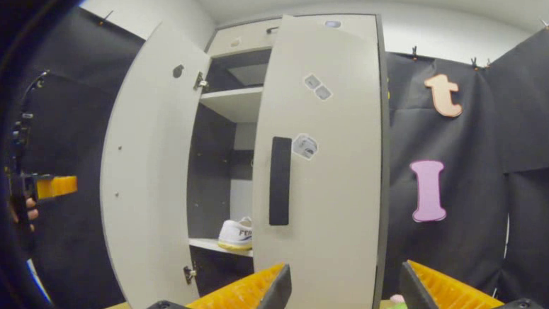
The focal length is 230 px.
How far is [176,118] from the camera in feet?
1.796

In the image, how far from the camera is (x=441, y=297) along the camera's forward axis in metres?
0.067

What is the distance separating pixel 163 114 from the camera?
0.504m

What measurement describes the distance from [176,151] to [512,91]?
4.690 ft

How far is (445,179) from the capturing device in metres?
0.823

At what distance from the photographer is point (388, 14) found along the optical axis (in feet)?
4.213

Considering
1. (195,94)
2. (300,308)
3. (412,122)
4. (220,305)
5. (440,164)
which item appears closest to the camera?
(220,305)

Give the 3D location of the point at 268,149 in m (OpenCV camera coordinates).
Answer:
(-0.011, -0.011, 0.420)

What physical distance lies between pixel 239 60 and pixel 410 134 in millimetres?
865

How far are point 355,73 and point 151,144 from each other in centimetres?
49.5

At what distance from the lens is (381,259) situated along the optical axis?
0.401 meters

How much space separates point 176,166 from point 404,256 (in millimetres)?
1011

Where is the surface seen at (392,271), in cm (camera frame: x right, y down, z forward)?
(51.7, 61.9, 81.7)

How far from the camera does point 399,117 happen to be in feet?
3.345

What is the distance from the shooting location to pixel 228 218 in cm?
80.4

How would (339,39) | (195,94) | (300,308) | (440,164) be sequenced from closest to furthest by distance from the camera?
(300,308), (339,39), (195,94), (440,164)

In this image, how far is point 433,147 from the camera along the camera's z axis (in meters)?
0.898

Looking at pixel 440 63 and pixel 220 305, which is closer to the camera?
pixel 220 305

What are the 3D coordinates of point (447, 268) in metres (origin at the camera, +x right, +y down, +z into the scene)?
(0.776, 0.611, 0.697)

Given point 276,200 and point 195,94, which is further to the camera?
point 195,94

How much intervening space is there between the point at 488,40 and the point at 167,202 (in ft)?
7.072

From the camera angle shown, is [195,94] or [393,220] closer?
[195,94]

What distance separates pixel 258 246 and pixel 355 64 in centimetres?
48.9
